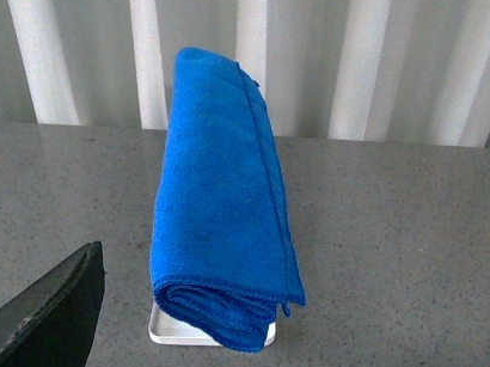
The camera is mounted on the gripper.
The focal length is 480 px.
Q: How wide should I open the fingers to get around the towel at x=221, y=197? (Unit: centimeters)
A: 9.7
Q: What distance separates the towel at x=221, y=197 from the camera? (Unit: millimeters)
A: 336
